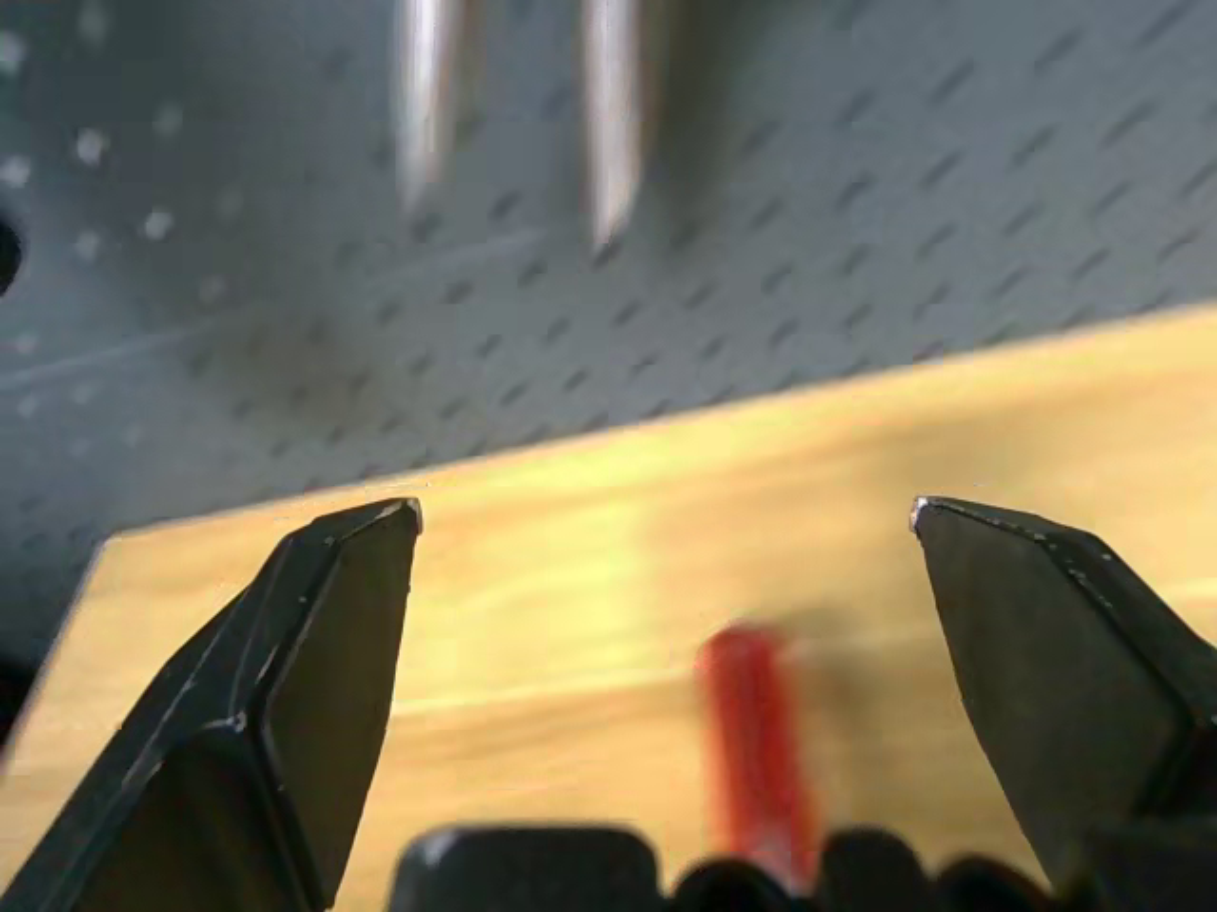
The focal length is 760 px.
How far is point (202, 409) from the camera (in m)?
0.286
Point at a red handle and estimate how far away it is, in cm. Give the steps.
Location: (755, 743)
Edges: (709, 767), (799, 751)
Span in pixels = √((799 − 709)² + (767 − 751)²) = 91 px
Real span ≈ 2.5 cm
Depth = focal length × real span ÷ span in pixels = 760 × 2.5 ÷ 91 = 20.9 cm
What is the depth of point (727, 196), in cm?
21.4
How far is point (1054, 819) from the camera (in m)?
0.075
